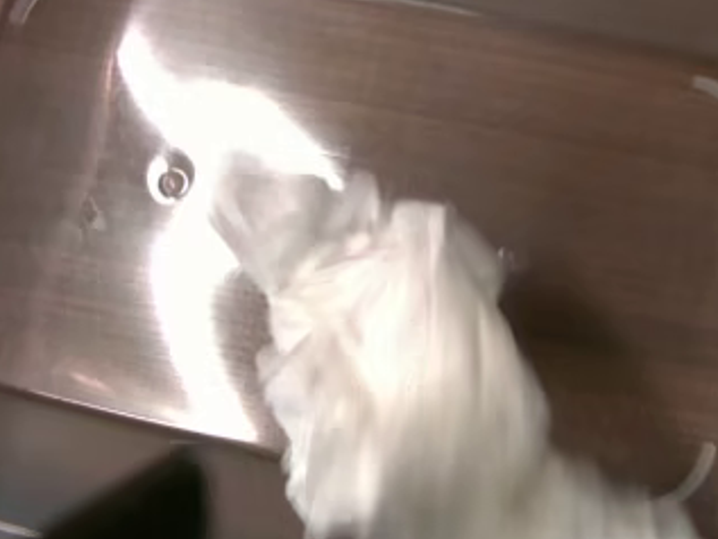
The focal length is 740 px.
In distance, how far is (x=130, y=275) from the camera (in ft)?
0.903

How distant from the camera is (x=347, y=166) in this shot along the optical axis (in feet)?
0.851

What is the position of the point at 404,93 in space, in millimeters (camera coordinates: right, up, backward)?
(16, 62, -258)

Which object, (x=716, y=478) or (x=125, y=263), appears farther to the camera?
(x=125, y=263)

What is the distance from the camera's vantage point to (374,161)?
25.8 cm

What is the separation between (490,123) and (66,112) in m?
0.154

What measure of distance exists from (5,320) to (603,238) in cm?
21.0

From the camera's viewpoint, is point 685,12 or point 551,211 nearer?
point 685,12

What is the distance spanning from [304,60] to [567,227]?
0.365 ft

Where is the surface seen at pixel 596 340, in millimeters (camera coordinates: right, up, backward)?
(79, -24, -236)

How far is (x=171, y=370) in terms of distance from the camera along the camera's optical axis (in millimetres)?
269

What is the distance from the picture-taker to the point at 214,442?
26.3cm

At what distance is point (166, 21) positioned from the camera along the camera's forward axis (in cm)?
28.0

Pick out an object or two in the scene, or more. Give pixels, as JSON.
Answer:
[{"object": "blurred white tissue wad", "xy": [420, 388]}]

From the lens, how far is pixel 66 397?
0.276 metres

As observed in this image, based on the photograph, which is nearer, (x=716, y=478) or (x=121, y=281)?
(x=716, y=478)

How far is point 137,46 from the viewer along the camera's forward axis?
282 mm

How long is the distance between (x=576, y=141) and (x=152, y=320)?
159 mm
